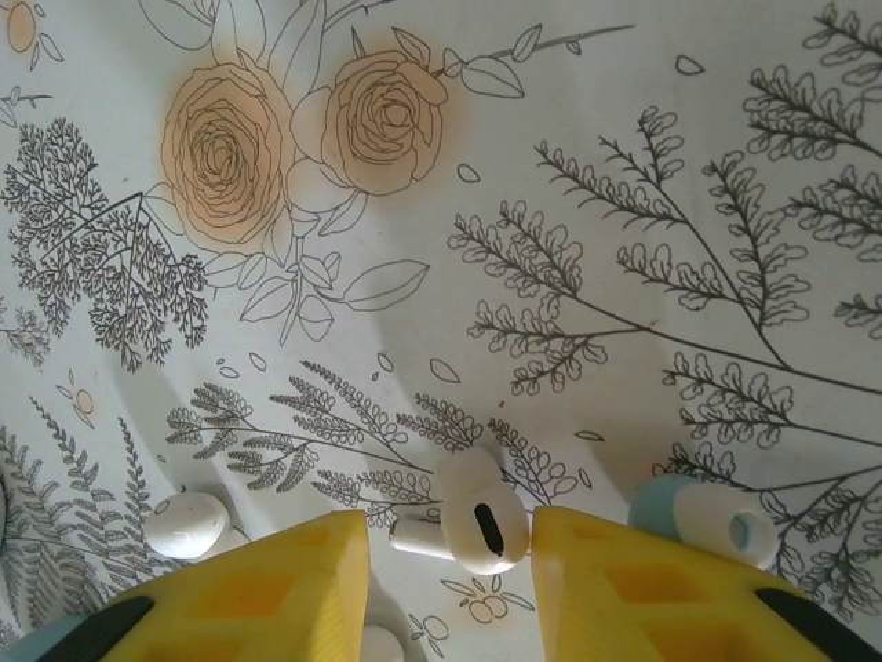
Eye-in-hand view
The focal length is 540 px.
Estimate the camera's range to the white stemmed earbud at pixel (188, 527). 0.127 meters
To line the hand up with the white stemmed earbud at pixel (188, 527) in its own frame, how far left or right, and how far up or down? 0.062 meters to the left; 0.025 meters down
